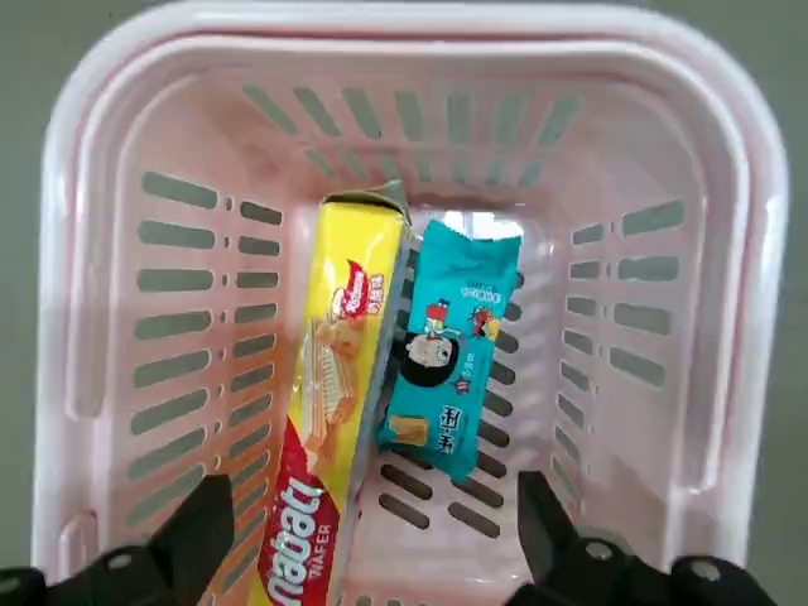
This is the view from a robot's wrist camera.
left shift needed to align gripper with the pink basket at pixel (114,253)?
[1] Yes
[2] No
1
